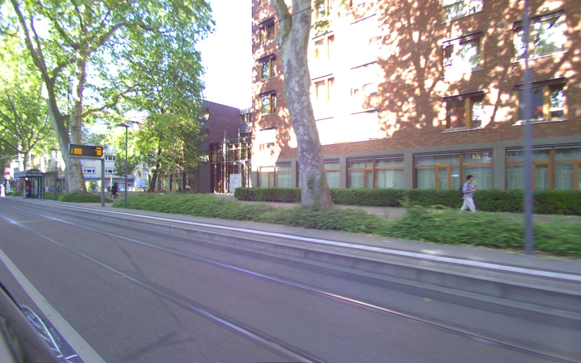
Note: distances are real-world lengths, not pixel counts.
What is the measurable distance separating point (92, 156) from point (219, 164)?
28.6m

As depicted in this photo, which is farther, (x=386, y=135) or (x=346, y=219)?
(x=386, y=135)

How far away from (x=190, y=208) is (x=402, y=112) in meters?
13.5

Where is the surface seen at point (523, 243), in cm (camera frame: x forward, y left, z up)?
(547, -431, -110)

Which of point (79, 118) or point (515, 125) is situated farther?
point (79, 118)

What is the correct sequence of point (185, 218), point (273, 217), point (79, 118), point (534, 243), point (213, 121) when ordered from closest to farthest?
point (534, 243) < point (273, 217) < point (185, 218) < point (79, 118) < point (213, 121)

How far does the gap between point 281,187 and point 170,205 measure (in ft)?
41.8

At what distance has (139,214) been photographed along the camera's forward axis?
13.2 meters

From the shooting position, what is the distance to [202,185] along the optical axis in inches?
1723

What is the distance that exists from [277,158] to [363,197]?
9.27 metres

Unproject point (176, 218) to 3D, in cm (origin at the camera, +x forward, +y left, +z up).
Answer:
(1117, 404, -137)

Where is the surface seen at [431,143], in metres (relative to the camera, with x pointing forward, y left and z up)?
(17.27, -8.29, 2.06)

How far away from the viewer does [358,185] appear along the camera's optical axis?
20822 mm

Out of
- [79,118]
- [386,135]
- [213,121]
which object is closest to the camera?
[386,135]

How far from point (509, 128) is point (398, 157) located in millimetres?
5604

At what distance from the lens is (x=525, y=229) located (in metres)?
5.53

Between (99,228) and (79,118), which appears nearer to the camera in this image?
(99,228)

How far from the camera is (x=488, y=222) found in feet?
19.3

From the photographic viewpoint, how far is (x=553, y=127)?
13823mm

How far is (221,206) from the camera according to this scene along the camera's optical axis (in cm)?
1210

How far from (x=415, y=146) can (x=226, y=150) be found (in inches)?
1156

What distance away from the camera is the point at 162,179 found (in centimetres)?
4351

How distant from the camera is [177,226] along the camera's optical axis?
28.8 ft
